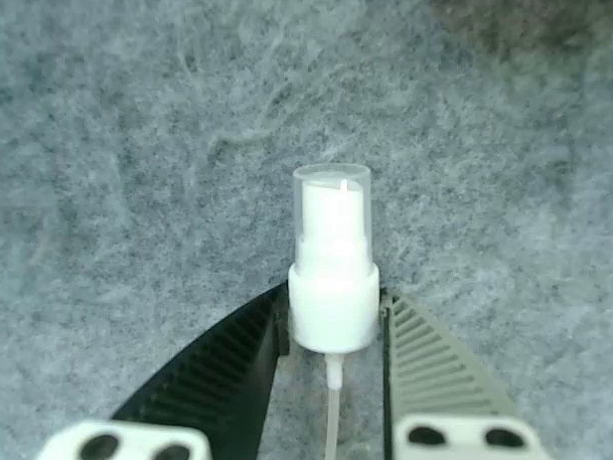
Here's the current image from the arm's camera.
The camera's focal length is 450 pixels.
What depth would a depth sensor at the camera report for the spot at (x=474, y=318)? Give it in cm. Just the number.
11.3
Quick check: how far is the spot at (x=474, y=318) from the spot at (x=568, y=427)? Give it in cm. Just the number.
4.4
please estimate depth for the spot at (x=207, y=291)
Give it in cm. Just the number.
11.5
distance camera the spot at (x=607, y=397)
Give it in cm. Just the number.
11.9
What distance separates the spot at (x=14, y=359) from the camera? Give it in cm. Just the number.
12.6
From the camera, how far is the spot at (x=184, y=277)? Give it in cm. Just the number.
11.4
Less than 20 cm from the camera: is that where the spot at (x=568, y=427) is?
Yes.
Report the depth value at the spot at (x=91, y=293). Give it in cm. Just the number.
11.7
